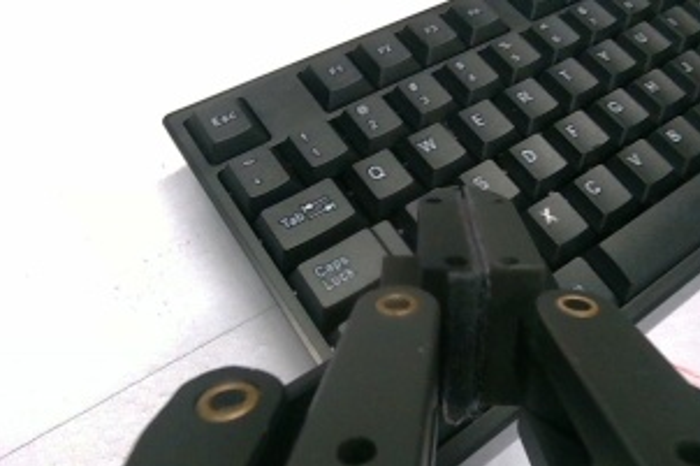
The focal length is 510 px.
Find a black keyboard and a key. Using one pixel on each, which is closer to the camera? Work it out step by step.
Black keyboard: at (647, 117), depth ~ 16.1 cm
Key: at (300, 226), depth ~ 13.1 cm
Depths: 13.1 < 16.1
Answer: key
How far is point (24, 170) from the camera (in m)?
0.154
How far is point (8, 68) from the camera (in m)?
0.171
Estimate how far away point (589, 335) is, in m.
0.068
